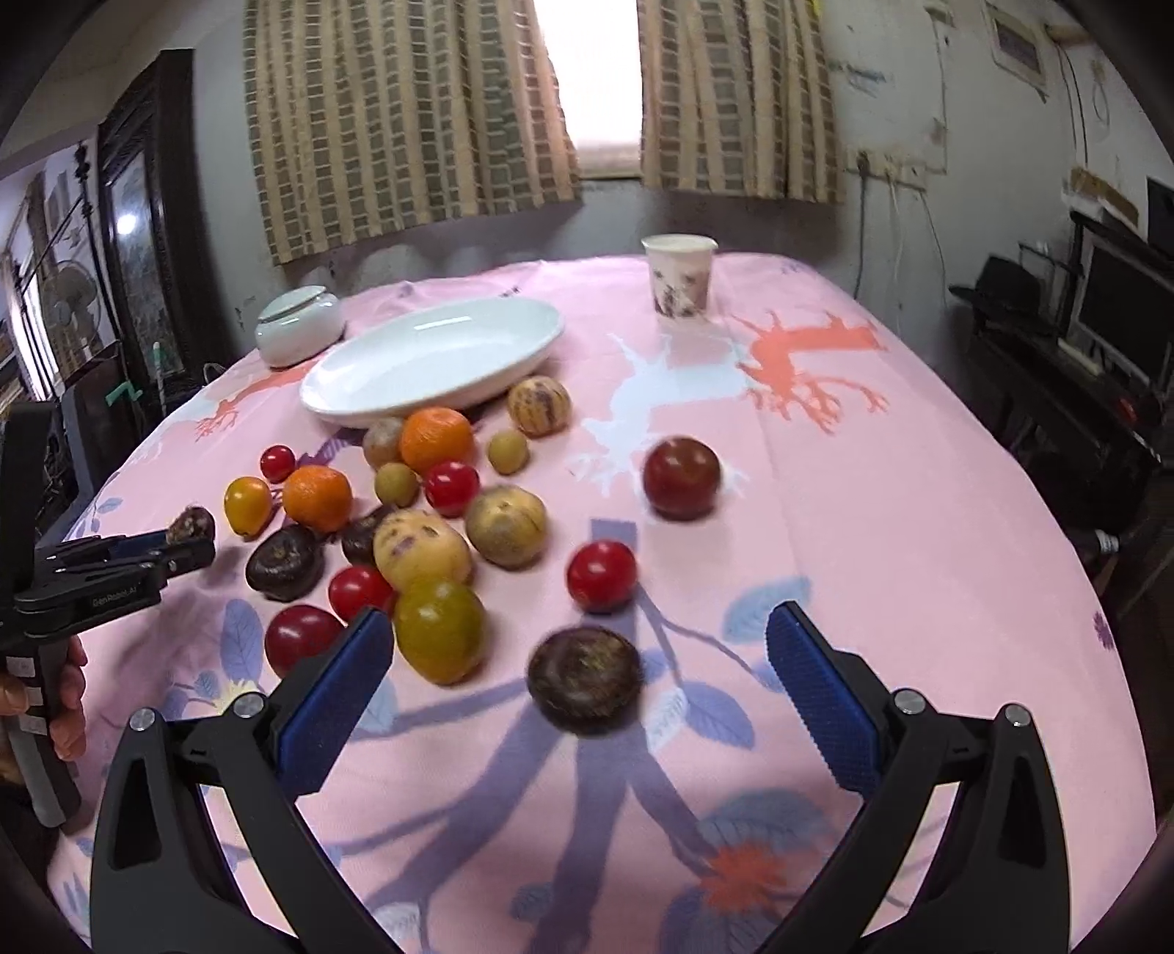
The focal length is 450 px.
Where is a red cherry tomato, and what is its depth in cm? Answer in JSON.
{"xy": [601, 571], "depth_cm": 17.9}
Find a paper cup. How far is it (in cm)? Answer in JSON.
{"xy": [679, 260], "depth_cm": 37.6}
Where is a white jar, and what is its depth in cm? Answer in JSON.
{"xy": [299, 323], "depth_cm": 48.7}
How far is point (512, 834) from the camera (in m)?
0.117
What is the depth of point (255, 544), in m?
0.247
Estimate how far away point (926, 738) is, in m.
0.050
